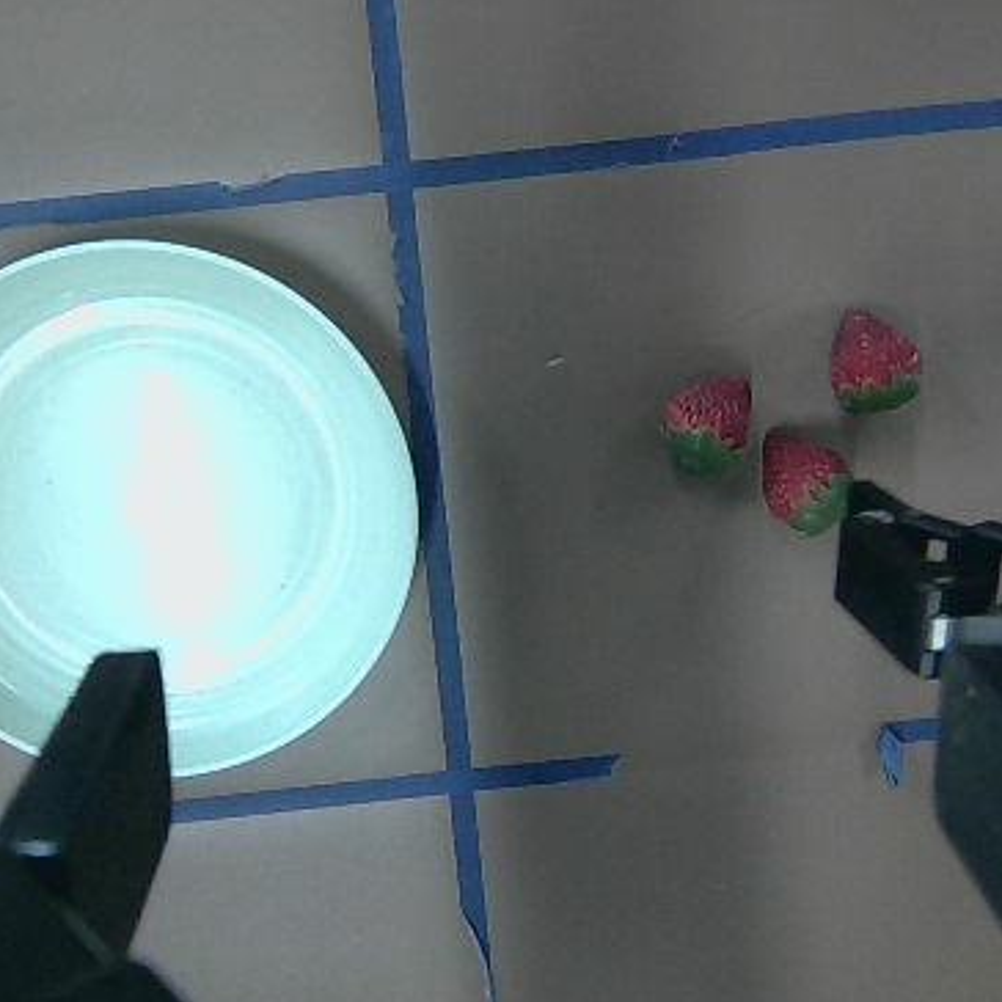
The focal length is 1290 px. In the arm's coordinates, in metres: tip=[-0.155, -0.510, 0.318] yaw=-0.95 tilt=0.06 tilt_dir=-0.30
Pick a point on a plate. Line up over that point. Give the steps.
Plate: pixel (133, 450)
Going straight down, the gripper lands at: (470, 328)
Error right in the picture ≈ -0.123 m
Error up in the picture ≈ -0.041 m
Picture right, in the arm's axes = (cos(yaw), sin(yaw)) = (cos(-0.95), sin(-0.95)) = (0.582, -0.813)
Picture up, in the arm's axes = (-sin(yaw), cos(yaw)) = (0.813, 0.582)
Move = error right × picture right + error up × picture up = -0.123 × (0.582, -0.813) + (-0.041) × (0.813, 0.582) = (-0.105, 0.076) m
New position = tip + move = (-0.155, -0.510) + (-0.105, 0.076) = (-0.260, -0.434) m
Length of the move = √((-0.105)² + 0.076²) = 0.130 m
Lined up to begin with (within 0.02 m)? 0.130 ≥ 0.02, so no
